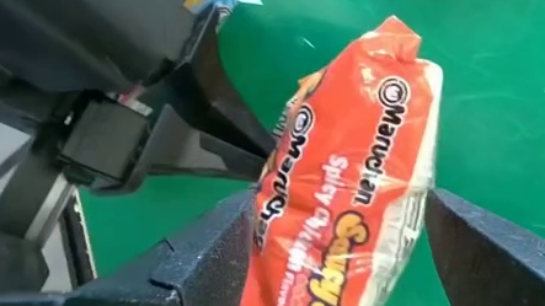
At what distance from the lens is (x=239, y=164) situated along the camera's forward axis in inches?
6.75

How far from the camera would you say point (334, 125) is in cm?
12.2

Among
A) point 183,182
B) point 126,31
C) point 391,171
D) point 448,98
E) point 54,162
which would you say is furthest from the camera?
point 183,182

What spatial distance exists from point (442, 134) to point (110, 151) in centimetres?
13.4

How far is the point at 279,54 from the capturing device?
0.225 metres

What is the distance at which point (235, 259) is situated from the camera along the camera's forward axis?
0.090 meters

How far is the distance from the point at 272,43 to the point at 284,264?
0.143m

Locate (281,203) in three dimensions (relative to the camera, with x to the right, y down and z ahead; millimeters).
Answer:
(3, 16, 127)

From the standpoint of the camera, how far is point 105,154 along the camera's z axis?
0.448 ft

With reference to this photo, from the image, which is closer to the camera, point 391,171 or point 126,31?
point 126,31

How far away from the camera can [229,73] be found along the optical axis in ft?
0.788

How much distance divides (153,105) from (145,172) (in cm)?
3.7

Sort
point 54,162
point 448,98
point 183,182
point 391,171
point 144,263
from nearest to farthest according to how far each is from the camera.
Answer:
point 144,263 < point 391,171 < point 54,162 < point 448,98 < point 183,182

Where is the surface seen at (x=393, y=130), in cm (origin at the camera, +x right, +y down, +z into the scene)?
(3.5, -0.6, 11.5)

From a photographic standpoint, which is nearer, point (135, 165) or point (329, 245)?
point (329, 245)

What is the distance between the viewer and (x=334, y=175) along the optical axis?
0.394 ft

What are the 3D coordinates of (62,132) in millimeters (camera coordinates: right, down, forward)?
(-68, -7, 137)

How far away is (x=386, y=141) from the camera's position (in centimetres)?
11.5

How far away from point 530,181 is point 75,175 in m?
0.170

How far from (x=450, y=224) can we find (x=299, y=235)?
4.8cm

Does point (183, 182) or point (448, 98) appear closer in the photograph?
point (448, 98)

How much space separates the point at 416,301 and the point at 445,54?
11.2 centimetres

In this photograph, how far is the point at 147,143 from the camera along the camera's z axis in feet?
0.465
